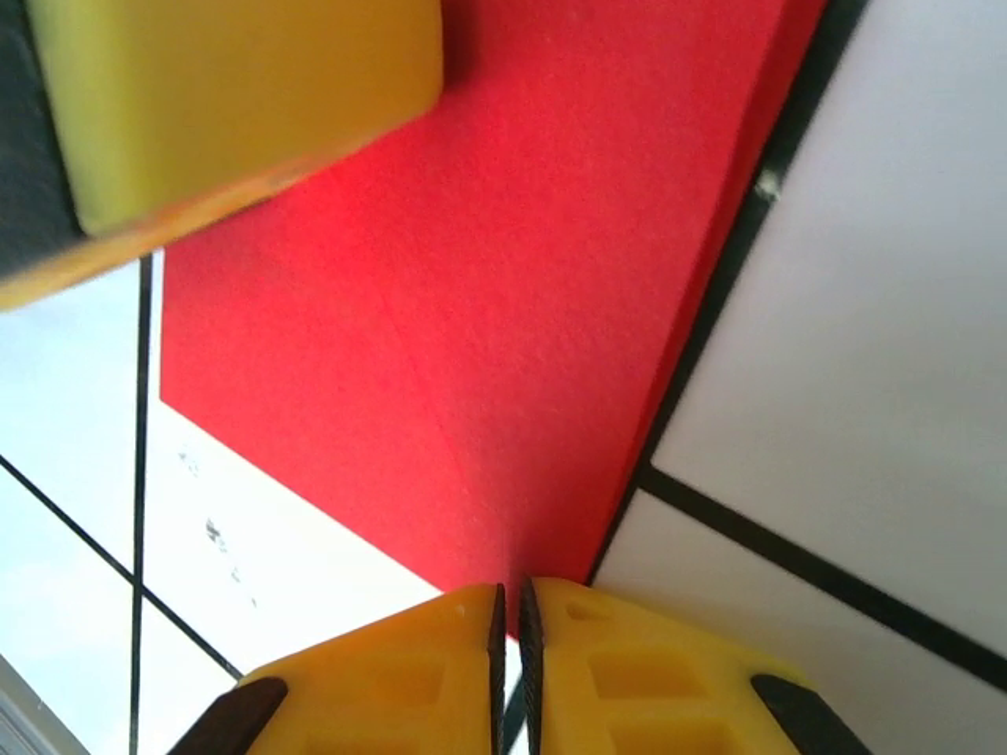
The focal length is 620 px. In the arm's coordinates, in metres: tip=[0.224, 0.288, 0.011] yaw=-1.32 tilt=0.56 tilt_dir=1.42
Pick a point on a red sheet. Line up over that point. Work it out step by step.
Red sheet: at (435, 337)
Spot straight below the gripper: (519, 610)
Offset right in the image ≈ -0.012 m
Offset up in the image ≈ 0.041 m
Image right, in the arm's axes = (cos(yaw), sin(yaw)) = (cos(-1.32), sin(-1.32)) = (0.248, -0.969)
Image up, in the arm's axes = (-sin(yaw), cos(yaw)) = (0.969, 0.248)
Move = offset right × image right + offset up × image up = -0.012 × (0.248, -0.969) + 0.041 × (0.969, 0.248) = (0.037, 0.022) m
Target = tip + move = (0.224, 0.288) + (0.037, 0.022) = (0.261, 0.310) m
Length of the move = √(0.037² + 0.022²) = 0.043 m
Lined up to begin with (within 0.02 m)? 0.043 ≥ 0.02, so no
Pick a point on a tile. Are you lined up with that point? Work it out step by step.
Tile: at (68, 637)
Spot straight below the gripper: (519, 610)
Offset right in the image ≈ -0.162 m
Offset up in the image ≈ -0.064 m
Image right, in the arm's axes = (cos(yaw), sin(yaw)) = (cos(-1.32), sin(-1.32)) = (0.248, -0.969)
Image up, in the arm's axes = (-sin(yaw), cos(yaw)) = (0.969, 0.248)
Move = offset right × image right + offset up × image up = -0.162 × (0.248, -0.969) + (-0.064) × (0.969, 0.248) = (-0.102, 0.141) m
Target = tip + move = (0.224, 0.288) + (-0.102, 0.141) = (0.122, 0.429) m
Length of the move = √((-0.102)² + 0.141²) = 0.174 m
Lined up (within 0.02 m)? 0.174 ≥ 0.02, so no
